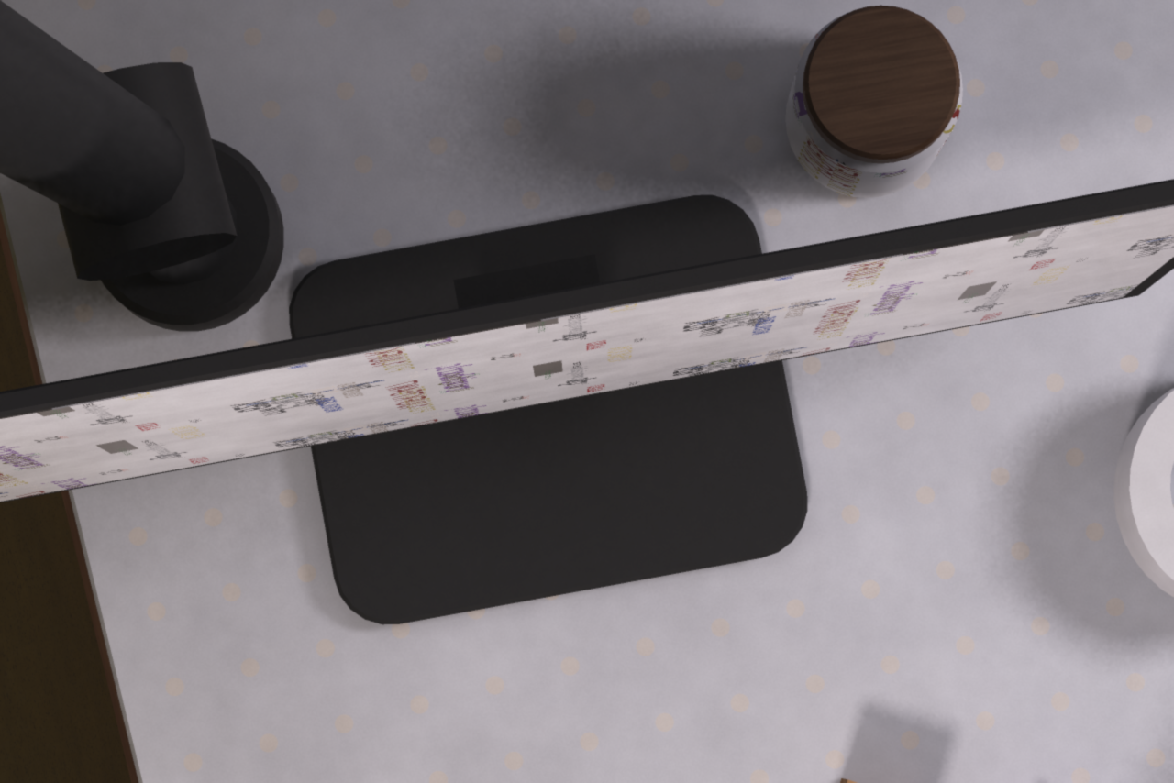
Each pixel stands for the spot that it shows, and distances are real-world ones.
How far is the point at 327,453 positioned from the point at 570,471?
11.2cm

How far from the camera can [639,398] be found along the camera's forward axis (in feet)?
5.27

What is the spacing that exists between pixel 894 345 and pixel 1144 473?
5.23 inches

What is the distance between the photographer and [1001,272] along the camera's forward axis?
4.391 ft

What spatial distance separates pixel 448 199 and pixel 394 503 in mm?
144

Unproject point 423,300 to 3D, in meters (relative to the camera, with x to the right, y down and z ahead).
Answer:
(-0.075, -0.042, 1.610)

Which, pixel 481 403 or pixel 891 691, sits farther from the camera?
pixel 891 691

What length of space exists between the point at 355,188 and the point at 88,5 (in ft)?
0.50

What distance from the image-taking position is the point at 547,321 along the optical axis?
1225 millimetres

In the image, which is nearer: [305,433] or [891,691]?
[305,433]

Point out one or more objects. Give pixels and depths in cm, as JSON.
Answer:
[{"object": "jar", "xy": [873, 101], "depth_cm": 152.7}]

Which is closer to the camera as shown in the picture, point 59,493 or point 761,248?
point 761,248

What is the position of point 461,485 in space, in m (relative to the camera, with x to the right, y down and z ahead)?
(-0.057, 0.043, 1.602)

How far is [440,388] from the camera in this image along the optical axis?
4.547ft

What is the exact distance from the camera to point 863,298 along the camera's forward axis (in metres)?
1.34

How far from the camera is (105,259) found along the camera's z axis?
4.575 ft

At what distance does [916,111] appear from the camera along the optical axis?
152.6cm

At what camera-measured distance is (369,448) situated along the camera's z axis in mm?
1604
